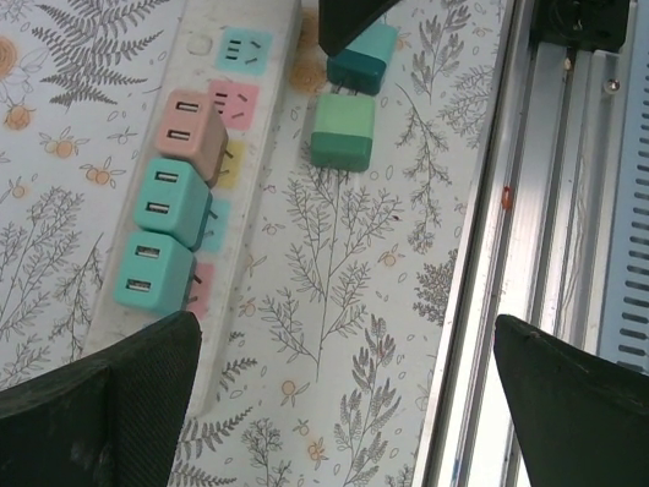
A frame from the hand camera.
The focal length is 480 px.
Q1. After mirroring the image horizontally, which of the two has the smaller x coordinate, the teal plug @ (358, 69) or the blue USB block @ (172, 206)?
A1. the teal plug

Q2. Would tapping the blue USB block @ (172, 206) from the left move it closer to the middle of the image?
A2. yes

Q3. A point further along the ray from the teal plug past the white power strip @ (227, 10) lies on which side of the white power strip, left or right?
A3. left

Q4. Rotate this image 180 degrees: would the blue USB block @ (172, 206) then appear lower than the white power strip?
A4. no

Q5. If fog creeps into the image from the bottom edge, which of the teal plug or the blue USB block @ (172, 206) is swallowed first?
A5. the blue USB block

